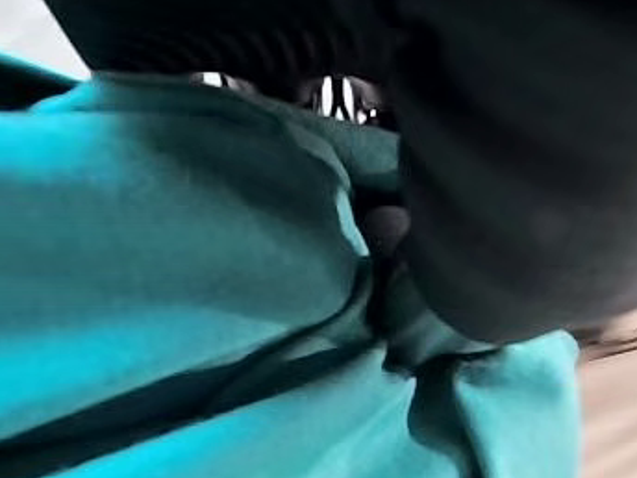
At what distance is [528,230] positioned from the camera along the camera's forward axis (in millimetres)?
78

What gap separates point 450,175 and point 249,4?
0.122 feet

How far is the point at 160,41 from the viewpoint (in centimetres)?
9.3

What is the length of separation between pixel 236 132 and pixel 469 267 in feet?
0.14

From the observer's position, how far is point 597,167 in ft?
0.22

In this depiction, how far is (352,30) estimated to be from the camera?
7.6cm

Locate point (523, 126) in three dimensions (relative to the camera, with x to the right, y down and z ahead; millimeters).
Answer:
(24, -13, 67)

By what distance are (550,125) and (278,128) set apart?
0.05m

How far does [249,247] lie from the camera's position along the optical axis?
0.09m

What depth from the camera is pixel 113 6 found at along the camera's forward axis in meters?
0.09

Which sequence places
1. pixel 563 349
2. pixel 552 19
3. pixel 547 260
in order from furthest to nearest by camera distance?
pixel 563 349, pixel 547 260, pixel 552 19

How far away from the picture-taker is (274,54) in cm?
9.2

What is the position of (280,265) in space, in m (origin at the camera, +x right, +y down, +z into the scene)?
(-0.006, 0.004, 0.088)

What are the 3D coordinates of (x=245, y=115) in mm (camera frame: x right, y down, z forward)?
(-12, -20, 96)

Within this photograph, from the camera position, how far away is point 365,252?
0.323ft

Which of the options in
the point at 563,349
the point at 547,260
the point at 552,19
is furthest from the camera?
the point at 563,349

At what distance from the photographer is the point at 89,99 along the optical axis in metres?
0.09

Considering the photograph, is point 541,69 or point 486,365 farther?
point 486,365

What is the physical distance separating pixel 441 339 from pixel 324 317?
2.4 cm

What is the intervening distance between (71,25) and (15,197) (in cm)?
3.0

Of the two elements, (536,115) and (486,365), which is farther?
(486,365)

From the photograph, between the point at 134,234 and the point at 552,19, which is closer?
the point at 552,19

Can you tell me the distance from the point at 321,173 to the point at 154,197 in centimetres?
3.0
